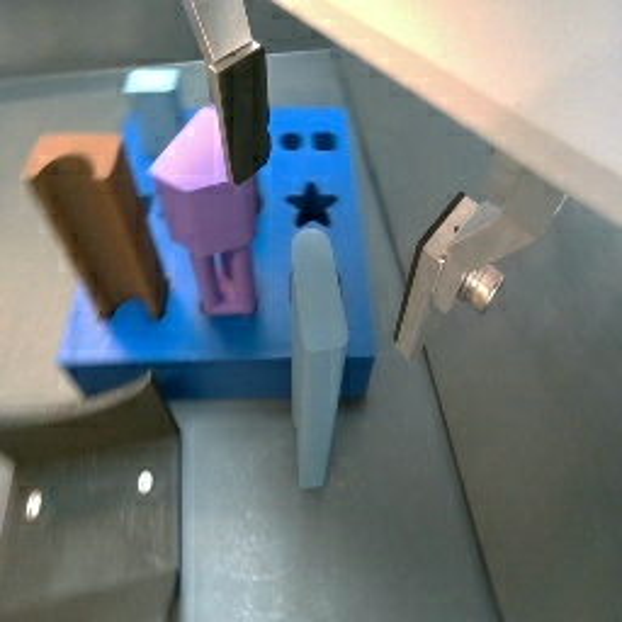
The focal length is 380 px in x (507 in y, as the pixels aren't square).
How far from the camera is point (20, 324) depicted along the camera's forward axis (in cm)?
33.7

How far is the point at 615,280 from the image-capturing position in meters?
0.235

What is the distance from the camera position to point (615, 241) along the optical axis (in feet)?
0.784

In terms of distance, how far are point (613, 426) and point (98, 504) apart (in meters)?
0.334

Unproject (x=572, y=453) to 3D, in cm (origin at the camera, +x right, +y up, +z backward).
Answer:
(16.6, -6.6, -23.2)

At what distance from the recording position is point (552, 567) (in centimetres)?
22.6

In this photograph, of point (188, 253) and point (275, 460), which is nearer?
point (275, 460)

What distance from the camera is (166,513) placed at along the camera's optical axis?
26.5 cm

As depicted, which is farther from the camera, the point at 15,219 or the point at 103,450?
the point at 15,219

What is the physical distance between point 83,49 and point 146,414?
1.417ft

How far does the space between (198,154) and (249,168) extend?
0.216 ft

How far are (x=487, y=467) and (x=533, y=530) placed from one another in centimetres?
3.9

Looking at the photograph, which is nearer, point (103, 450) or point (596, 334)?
point (596, 334)

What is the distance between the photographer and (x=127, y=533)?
258 mm

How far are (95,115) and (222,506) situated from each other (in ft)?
1.329

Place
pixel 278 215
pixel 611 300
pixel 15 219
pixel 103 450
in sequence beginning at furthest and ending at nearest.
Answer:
1. pixel 15 219
2. pixel 278 215
3. pixel 103 450
4. pixel 611 300

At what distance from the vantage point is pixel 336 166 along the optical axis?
362 millimetres

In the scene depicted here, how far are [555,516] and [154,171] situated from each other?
0.281 metres

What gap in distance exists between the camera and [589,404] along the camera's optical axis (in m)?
0.231

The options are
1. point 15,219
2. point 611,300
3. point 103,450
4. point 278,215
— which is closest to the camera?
point 611,300

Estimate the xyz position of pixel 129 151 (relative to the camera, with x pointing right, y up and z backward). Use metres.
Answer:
(-0.170, 0.117, -0.368)

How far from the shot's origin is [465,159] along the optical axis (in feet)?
1.103

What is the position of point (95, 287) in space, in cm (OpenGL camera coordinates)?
(-14.6, 1.2, -26.4)
